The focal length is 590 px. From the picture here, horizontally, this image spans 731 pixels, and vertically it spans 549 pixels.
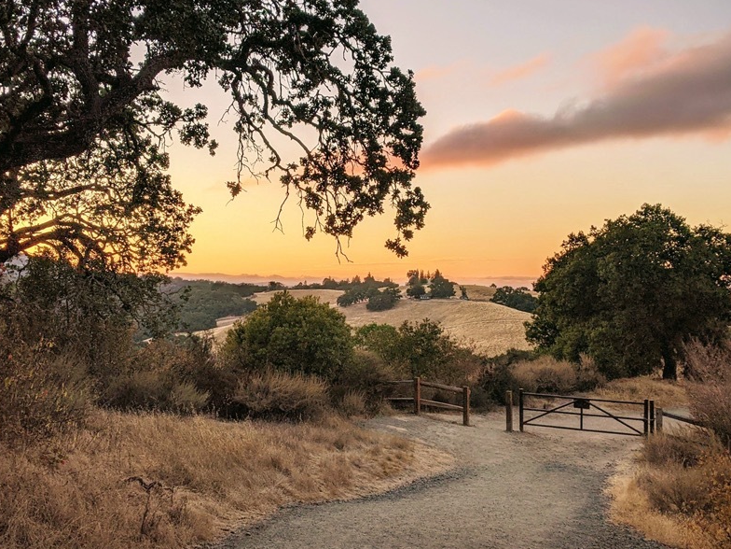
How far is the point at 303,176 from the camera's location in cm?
1093

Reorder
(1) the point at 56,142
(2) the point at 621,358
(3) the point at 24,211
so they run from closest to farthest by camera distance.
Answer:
(1) the point at 56,142
(3) the point at 24,211
(2) the point at 621,358

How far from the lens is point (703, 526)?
8320 mm

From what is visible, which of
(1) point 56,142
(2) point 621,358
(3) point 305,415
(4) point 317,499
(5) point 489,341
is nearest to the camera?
(1) point 56,142

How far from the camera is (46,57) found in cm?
827

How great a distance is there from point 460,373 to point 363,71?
18402 mm

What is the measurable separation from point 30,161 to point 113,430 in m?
5.23

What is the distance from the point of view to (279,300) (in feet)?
67.2

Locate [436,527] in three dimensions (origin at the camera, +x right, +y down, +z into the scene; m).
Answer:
(1.05, 3.73, 8.87)

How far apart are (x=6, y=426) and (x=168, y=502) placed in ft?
9.51

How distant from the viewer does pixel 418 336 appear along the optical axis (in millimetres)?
25856

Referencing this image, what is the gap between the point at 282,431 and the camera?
1352 cm

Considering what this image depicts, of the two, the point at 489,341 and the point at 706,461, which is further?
the point at 489,341

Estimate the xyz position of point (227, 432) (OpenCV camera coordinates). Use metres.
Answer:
(-2.86, 3.25, 12.24)

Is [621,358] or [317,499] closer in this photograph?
[317,499]

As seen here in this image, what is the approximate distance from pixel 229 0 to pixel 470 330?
6243 centimetres

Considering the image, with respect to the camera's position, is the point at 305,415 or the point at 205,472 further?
the point at 305,415

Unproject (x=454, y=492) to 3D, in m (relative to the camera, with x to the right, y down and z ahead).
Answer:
(1.67, 4.11, 11.35)

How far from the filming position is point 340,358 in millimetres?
20026

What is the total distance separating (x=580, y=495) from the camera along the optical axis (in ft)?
38.1

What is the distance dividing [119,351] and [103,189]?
14.6ft

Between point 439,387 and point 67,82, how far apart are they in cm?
1444

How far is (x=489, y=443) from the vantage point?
16696 millimetres
